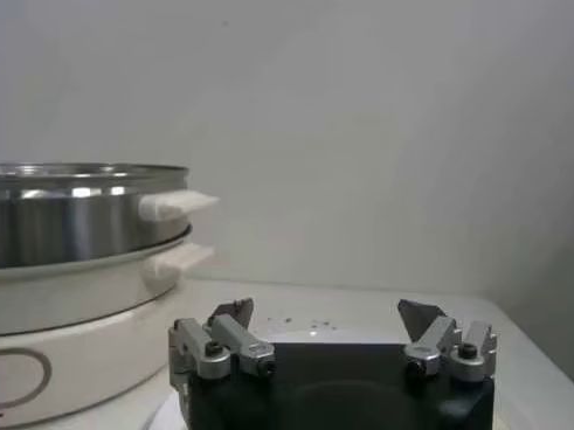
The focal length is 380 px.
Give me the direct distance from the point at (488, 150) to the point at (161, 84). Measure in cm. 56.4 cm
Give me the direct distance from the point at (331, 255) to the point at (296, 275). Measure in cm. 7.5 cm
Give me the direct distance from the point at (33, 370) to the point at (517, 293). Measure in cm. 69.7 cm
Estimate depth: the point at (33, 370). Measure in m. 0.334 m
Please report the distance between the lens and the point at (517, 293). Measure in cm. 65.0 cm
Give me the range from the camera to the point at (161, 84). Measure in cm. 67.2 cm
